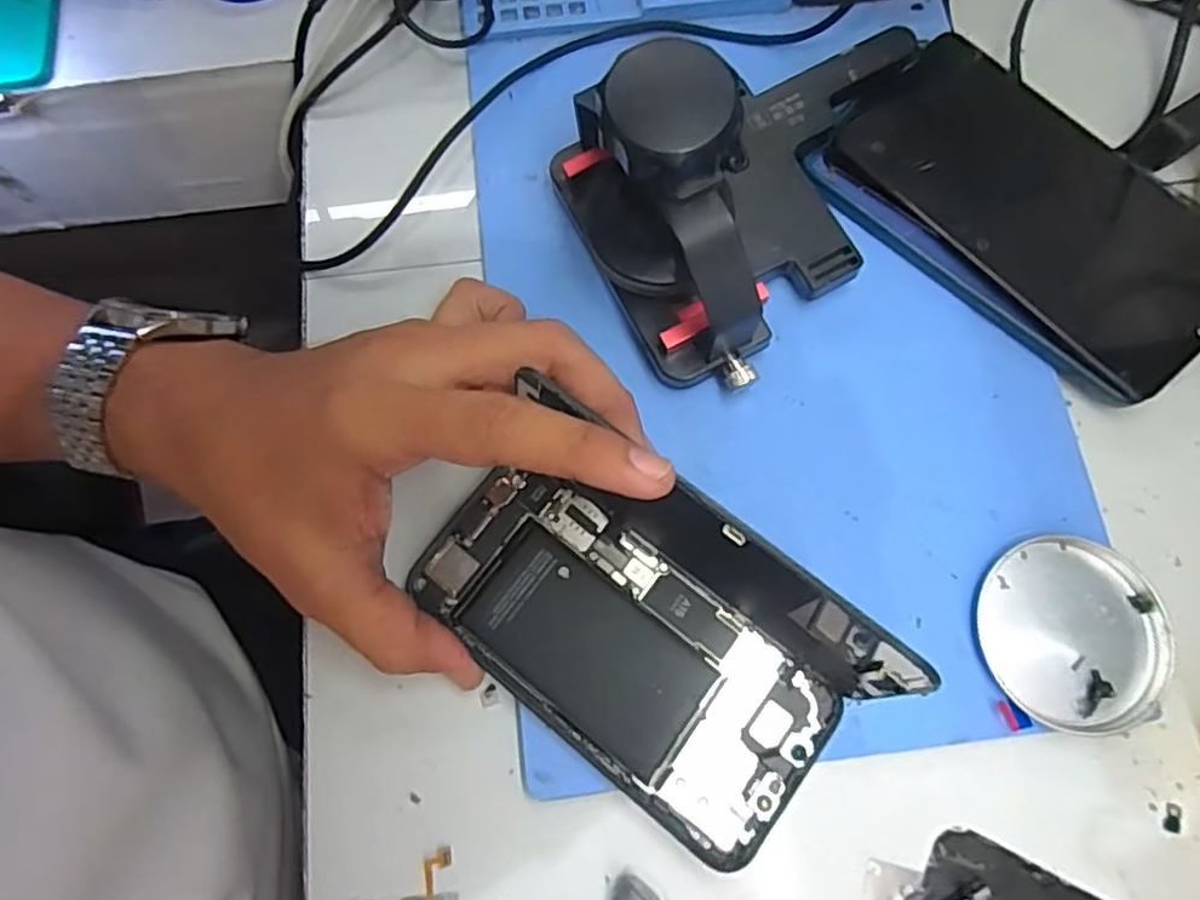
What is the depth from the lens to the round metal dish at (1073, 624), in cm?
26.2
